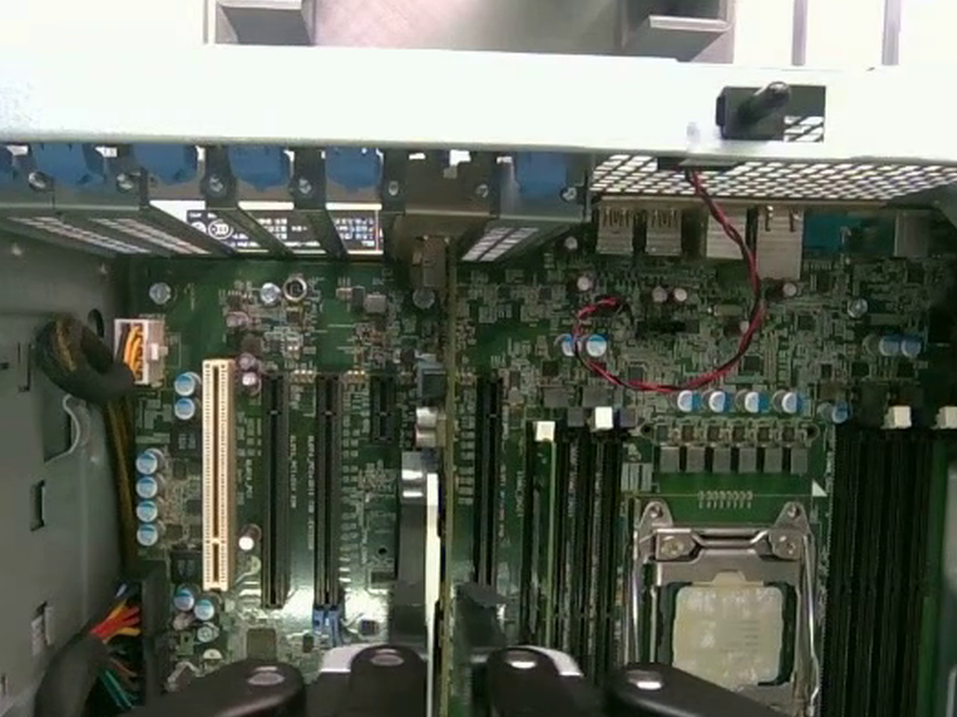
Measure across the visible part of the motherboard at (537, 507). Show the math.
Real span ≈ 27.5 cm
Opposite edges: (140, 546), (840, 478)
Span in pixels = sqrt((840 - 140)^2 + (546 - 478)^2) = 703 px
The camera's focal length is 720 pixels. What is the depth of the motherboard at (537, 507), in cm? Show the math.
Distance = focal length * real span / span in pixels = 720 * 27.5 / 703 = 28.2 cm
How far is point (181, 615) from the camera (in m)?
0.272
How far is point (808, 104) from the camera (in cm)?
12.7
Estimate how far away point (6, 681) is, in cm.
20.1
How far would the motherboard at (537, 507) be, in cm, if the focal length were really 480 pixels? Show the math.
Distance = focal length * real span / span in pixels = 480 * 27.5 / 703 = 18.8 cm
